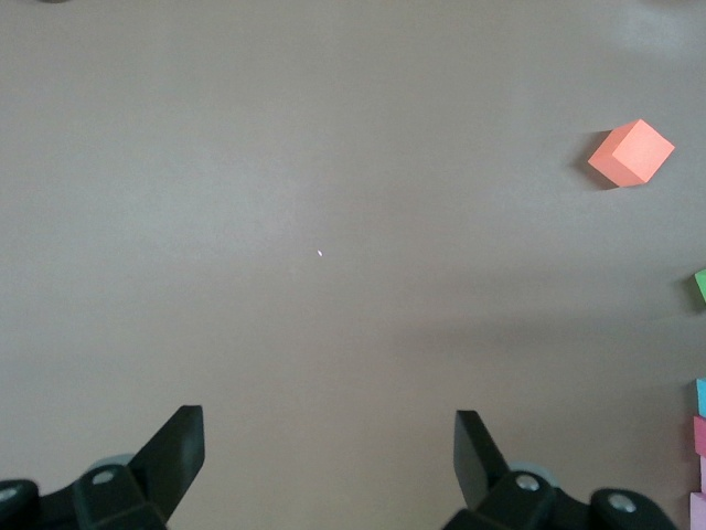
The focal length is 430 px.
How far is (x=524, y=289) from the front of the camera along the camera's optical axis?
25.28 inches

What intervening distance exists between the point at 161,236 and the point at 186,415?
1.823 feet

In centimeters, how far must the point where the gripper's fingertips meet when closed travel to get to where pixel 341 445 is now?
53.7

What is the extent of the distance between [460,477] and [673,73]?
734 mm

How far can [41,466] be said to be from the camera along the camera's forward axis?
2.159 ft

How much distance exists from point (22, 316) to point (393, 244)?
1.869 ft

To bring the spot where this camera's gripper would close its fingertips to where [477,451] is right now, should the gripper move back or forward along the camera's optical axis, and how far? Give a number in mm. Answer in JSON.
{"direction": "back", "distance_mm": 41}

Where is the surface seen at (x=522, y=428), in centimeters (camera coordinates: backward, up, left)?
(-65.8, -24.6, -25.7)

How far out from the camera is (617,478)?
664mm

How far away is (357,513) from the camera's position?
66.7 centimetres

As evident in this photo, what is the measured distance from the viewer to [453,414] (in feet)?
2.151

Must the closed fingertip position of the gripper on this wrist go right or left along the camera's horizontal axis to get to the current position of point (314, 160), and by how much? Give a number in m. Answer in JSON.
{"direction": "left", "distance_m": 0.050}

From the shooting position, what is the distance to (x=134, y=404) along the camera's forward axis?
0.652m

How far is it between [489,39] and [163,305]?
0.619 meters

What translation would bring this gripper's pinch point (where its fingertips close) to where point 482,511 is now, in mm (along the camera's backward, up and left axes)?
(73, 10, -38)

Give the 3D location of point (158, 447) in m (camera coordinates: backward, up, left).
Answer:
(-0.120, -0.050, 0.056)

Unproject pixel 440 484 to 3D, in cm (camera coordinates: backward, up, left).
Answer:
(-66.4, -33.5, -13.2)

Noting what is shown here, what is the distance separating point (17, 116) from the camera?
0.619m

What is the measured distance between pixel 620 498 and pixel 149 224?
66.0cm

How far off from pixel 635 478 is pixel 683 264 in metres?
0.341

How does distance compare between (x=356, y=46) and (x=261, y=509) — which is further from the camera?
(x=261, y=509)

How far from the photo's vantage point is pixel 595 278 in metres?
0.642

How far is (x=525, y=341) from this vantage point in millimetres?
648

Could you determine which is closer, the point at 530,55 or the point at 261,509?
the point at 530,55
